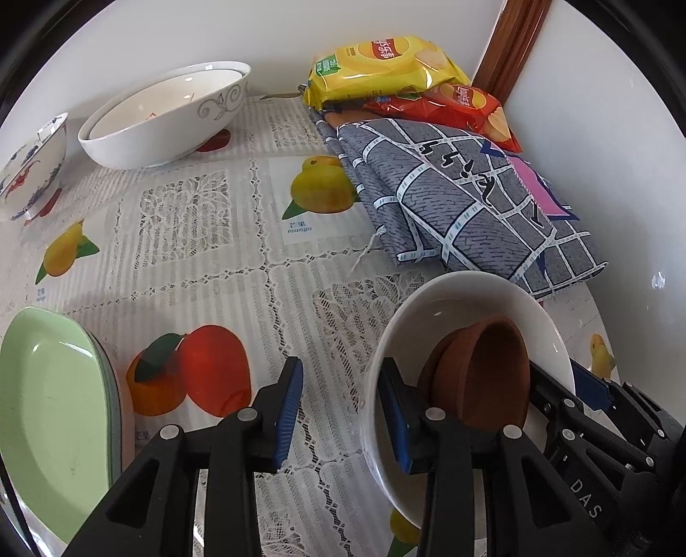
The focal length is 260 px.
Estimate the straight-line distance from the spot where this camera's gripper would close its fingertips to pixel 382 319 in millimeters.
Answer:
45

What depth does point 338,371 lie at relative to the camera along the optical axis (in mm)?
141

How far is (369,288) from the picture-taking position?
16.6 centimetres

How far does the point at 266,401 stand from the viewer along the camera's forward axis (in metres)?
0.086

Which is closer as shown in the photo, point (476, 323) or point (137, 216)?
point (476, 323)

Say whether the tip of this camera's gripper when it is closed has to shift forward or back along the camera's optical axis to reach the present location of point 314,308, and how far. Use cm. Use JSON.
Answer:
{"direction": "forward", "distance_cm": 2.5}

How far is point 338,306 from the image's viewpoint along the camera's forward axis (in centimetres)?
15.8

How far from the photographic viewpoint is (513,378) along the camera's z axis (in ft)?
0.366

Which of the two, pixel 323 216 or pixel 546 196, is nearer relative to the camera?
pixel 323 216

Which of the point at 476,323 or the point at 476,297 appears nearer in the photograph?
the point at 476,323

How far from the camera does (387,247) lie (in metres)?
0.174

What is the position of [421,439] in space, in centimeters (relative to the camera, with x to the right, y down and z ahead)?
(2.5, 4.3, 7.0)

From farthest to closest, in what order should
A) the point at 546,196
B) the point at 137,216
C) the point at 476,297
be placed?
the point at 546,196
the point at 137,216
the point at 476,297

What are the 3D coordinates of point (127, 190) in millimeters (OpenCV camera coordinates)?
(-196, -100, 171)

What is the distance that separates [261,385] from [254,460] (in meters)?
0.069

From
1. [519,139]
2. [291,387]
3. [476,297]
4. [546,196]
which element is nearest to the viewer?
[291,387]

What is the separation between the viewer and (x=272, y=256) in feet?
0.545

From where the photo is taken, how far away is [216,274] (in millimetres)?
154

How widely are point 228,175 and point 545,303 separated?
302 millimetres

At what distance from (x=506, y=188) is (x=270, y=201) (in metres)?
0.219

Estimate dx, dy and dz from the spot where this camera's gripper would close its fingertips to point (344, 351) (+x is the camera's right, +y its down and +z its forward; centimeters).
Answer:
(0.4, -0.5, 1.7)

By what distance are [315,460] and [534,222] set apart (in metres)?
0.267

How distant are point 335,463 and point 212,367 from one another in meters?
0.084

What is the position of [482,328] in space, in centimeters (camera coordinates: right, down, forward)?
(5.9, 1.2, 9.6)

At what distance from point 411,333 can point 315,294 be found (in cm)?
6.4

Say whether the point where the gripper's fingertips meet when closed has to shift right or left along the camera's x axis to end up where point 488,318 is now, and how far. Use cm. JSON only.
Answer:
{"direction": "right", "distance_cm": 6.5}

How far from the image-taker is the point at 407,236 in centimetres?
16.1
